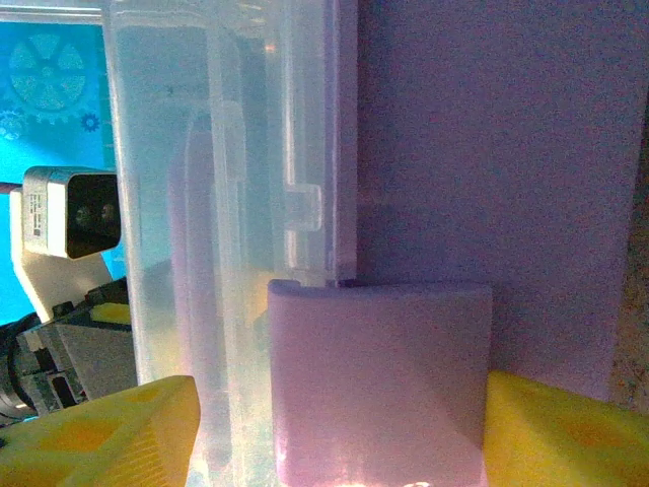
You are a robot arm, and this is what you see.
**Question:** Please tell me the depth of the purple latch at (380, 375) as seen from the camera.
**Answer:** ~7.9 centimeters

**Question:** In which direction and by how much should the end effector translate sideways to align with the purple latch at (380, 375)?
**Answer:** right 1.0 centimeters

